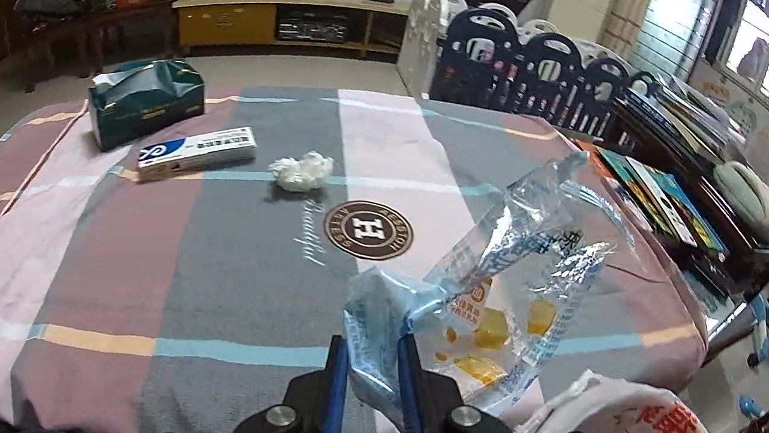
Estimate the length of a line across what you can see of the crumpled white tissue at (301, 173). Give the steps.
Real span ~ 6.3 cm
Edge pixels: (274, 181), (334, 165)
Span in the image = sqrt((334 - 274)**2 + (181 - 165)**2) = 62 px
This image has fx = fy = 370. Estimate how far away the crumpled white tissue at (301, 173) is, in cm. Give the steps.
Distance = focal length * real span / span in the image = 370 * 6.3 / 62 = 37.6 cm
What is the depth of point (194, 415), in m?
0.20
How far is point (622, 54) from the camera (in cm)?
206.2
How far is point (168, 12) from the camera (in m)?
1.62
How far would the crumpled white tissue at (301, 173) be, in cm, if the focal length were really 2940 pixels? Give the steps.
Distance = focal length * real span / span in the image = 2940 * 6.3 / 62 = 298.7 cm
